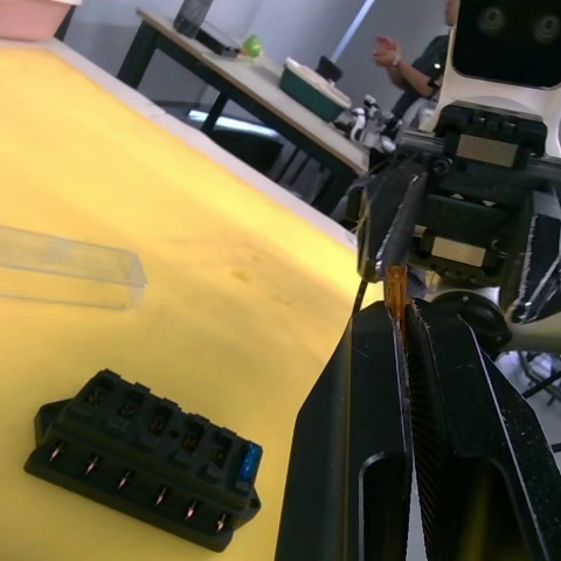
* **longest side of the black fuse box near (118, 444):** 4.2 in
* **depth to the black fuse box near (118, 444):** 7.5 in
